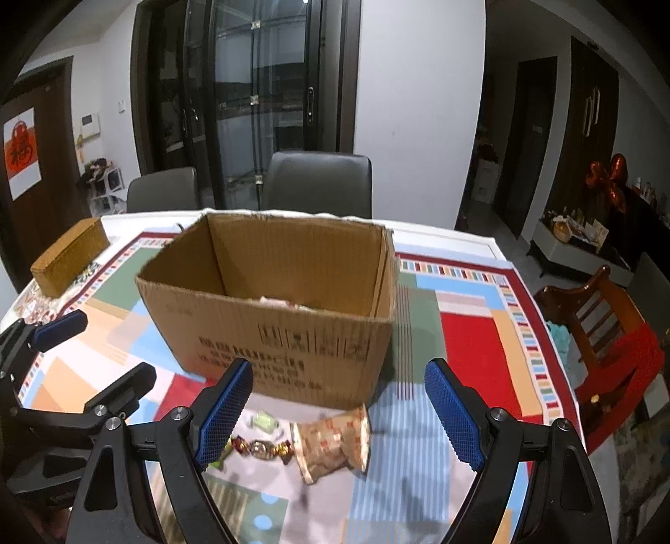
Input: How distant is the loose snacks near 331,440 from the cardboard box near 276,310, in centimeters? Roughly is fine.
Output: Approx. 13 cm
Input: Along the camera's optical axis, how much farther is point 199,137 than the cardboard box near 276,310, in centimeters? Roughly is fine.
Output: Approx. 115 cm
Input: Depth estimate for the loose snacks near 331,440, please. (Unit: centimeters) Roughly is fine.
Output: Approx. 20 cm
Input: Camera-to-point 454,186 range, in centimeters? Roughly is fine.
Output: Approx. 116 cm
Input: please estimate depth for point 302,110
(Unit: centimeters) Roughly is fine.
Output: Approx. 114 cm
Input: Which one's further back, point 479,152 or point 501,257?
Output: Point 479,152
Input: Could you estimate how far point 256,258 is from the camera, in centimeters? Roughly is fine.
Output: Approx. 32 cm
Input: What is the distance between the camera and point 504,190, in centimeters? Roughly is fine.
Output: Approx. 260 cm
